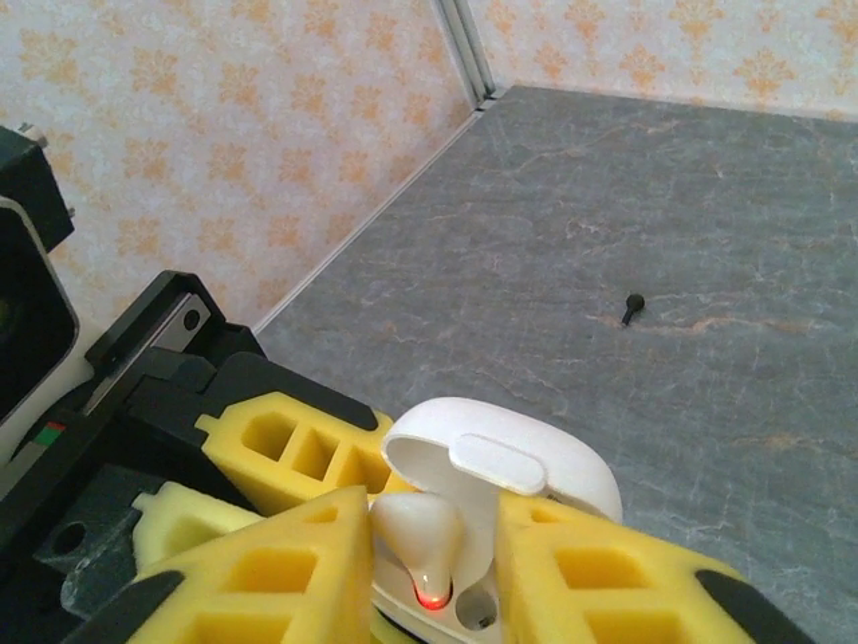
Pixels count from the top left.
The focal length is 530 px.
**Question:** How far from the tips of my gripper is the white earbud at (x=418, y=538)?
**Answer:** I'd put it at 0.3 inches.

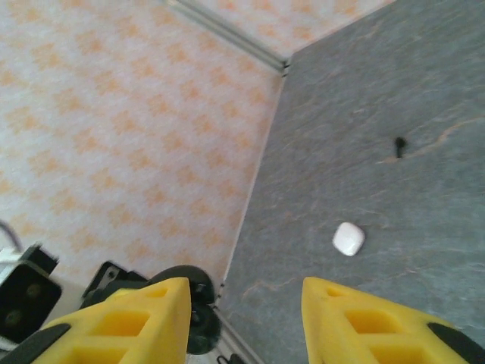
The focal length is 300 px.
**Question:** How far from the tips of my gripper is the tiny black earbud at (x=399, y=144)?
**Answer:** I'd put it at 16.5 inches.

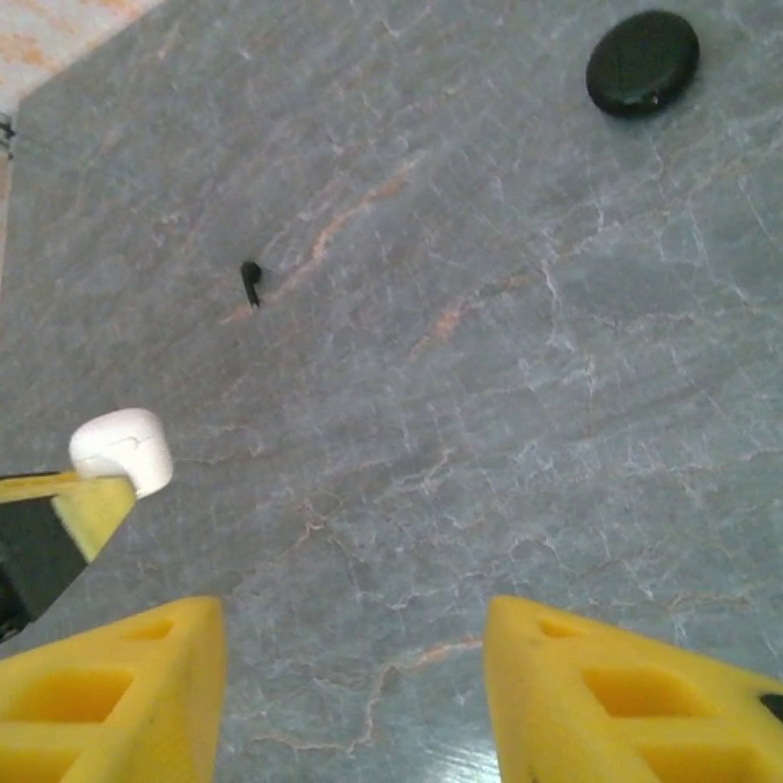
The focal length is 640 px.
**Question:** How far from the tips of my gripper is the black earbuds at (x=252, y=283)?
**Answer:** I'd put it at 15.0 inches.

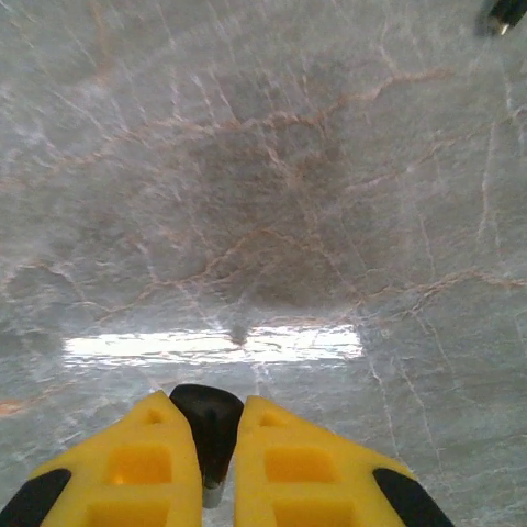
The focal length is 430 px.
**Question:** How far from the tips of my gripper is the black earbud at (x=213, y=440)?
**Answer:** I'd put it at 0.3 inches.

